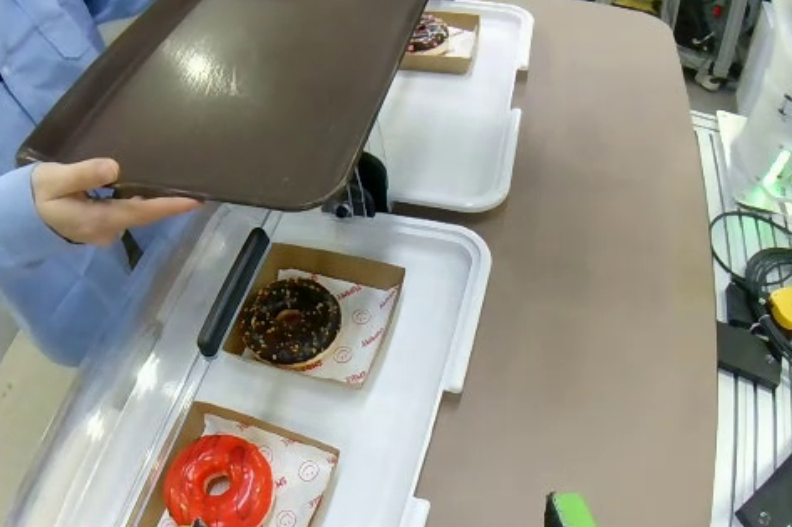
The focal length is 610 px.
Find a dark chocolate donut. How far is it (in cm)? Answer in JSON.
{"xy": [293, 315], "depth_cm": 55.9}
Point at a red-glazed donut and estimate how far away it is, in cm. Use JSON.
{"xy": [233, 512], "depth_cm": 46.0}
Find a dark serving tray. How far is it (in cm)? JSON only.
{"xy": [241, 92], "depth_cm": 48.2}
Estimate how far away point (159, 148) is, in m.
0.47
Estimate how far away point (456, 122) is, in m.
0.70
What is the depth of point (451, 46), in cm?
78.4
